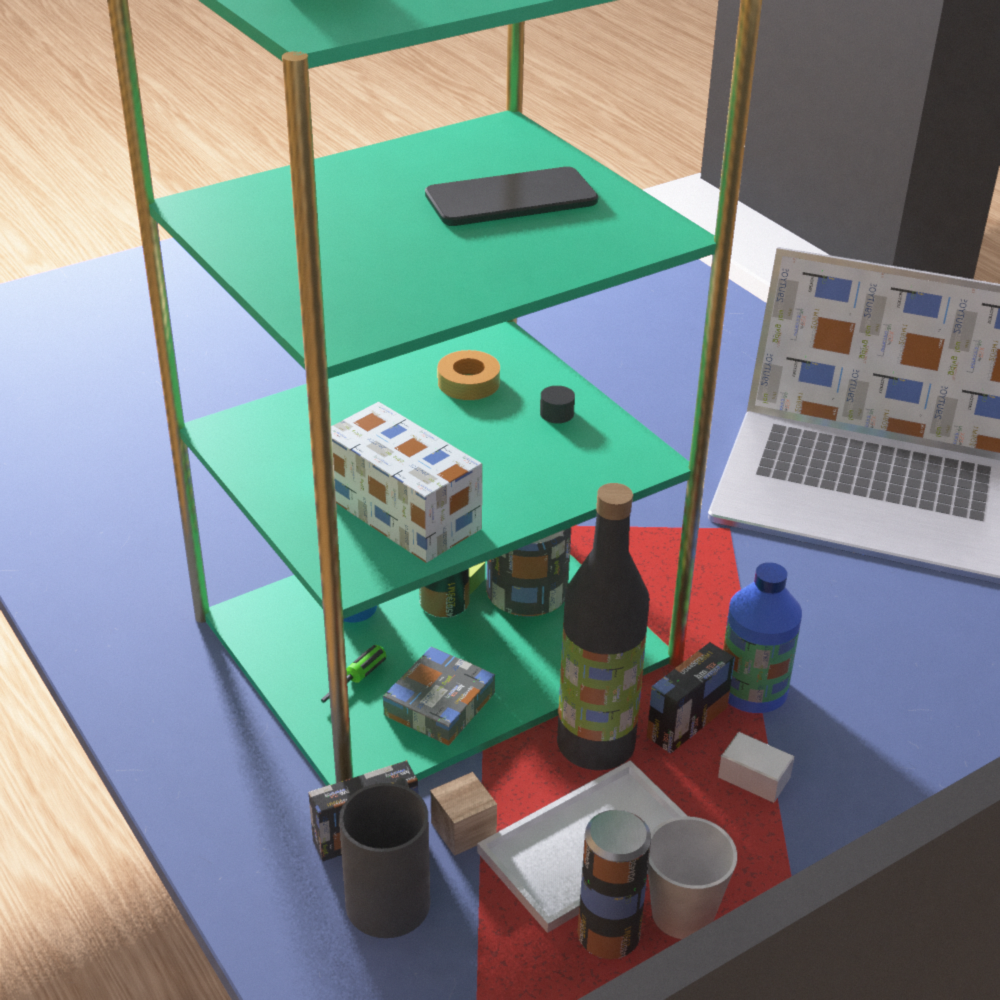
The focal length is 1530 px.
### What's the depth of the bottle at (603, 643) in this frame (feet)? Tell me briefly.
It's 4 feet away.

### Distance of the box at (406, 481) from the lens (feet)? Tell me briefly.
The camera is 4 feet from the box at (406, 481).

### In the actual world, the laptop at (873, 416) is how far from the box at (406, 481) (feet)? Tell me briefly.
Looks like 3 feet.

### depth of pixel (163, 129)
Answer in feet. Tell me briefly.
Pixel (163, 129) sits about 14 feet away.

